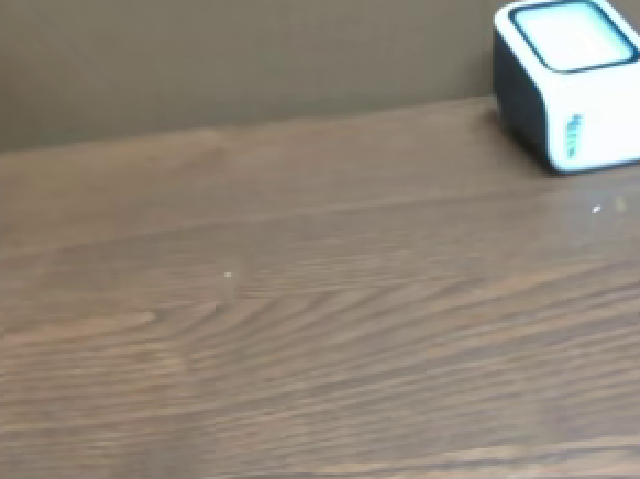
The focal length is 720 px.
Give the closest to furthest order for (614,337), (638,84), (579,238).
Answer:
(614,337) → (579,238) → (638,84)

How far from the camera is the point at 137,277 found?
1.440 feet

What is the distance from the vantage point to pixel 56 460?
322 mm

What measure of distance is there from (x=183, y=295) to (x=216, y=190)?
126mm

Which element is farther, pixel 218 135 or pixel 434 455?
pixel 218 135

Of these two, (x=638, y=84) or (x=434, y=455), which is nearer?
(x=434, y=455)

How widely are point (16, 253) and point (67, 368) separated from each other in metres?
0.137

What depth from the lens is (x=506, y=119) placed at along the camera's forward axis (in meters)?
0.559

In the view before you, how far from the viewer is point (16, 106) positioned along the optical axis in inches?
24.61

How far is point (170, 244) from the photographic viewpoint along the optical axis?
18.42 inches

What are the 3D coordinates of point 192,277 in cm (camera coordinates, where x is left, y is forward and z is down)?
(7.8, 43.4, 2.3)

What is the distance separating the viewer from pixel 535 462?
0.302m

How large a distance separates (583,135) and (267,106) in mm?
273

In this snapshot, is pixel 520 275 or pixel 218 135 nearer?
pixel 520 275

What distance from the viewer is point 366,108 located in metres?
0.630

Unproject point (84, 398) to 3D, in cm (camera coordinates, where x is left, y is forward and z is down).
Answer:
(11.7, 35.3, 7.9)

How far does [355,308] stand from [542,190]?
17.1 cm

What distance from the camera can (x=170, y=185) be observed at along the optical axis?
1.767 feet

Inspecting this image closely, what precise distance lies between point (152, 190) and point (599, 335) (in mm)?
326

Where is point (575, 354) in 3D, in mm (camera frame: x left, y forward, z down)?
(-122, 352, 55)

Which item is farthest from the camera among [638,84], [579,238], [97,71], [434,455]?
[97,71]

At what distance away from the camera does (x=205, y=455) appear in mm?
318

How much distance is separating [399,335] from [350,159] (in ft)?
0.676
